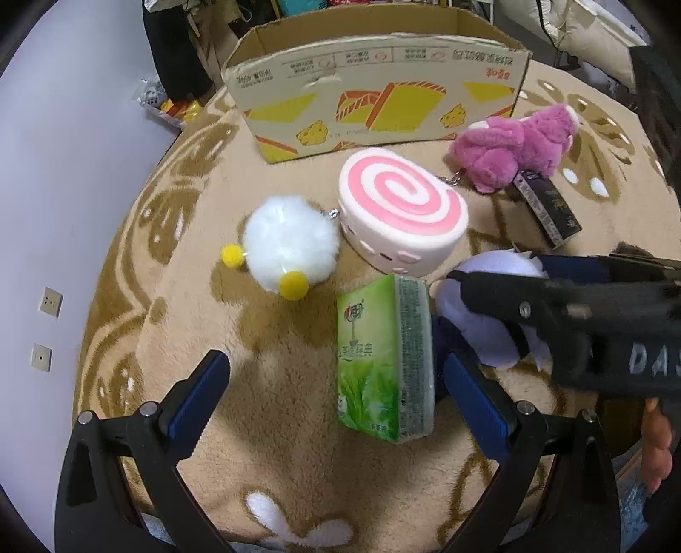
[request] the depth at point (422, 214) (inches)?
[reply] approximately 5.1 inches
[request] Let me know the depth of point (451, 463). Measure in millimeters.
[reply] approximately 119 millimeters
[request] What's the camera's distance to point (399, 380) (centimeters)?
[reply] approximately 10.0 centimeters
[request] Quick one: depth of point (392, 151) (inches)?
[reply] approximately 8.6 inches
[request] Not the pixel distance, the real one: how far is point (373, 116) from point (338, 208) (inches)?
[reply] approximately 3.4 inches
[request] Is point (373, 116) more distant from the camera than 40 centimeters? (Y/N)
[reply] N
